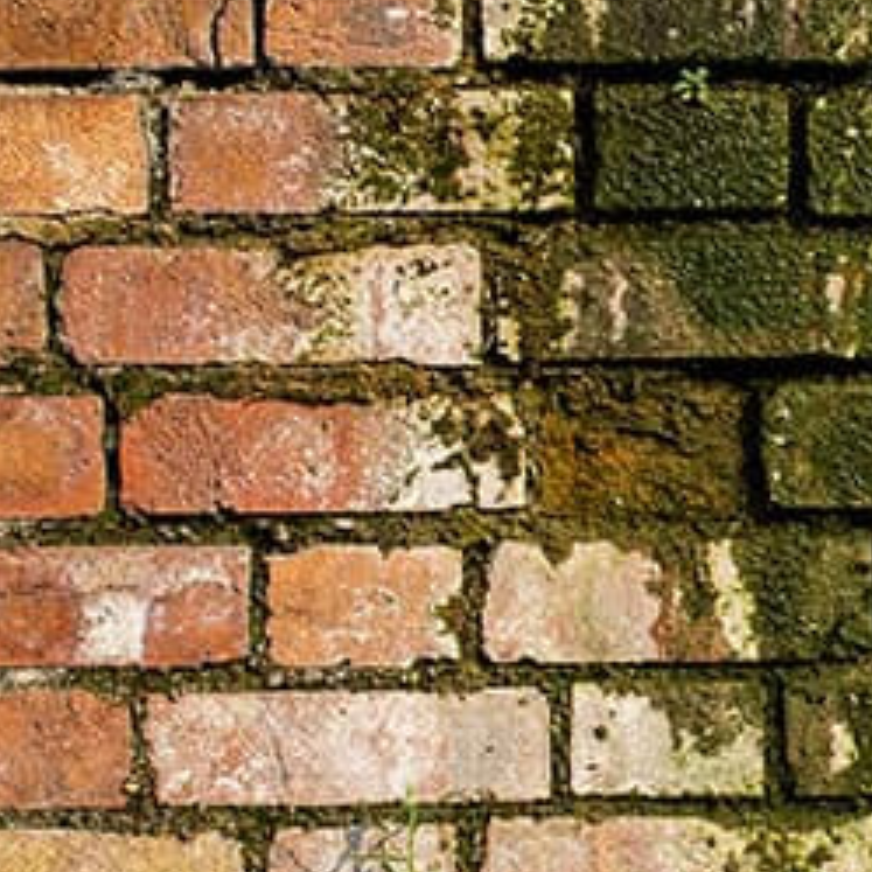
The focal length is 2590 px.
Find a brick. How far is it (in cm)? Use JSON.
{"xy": [348, 747], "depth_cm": 144.6}
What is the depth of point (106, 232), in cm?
144.4
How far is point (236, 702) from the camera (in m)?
1.445
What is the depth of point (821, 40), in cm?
144.7
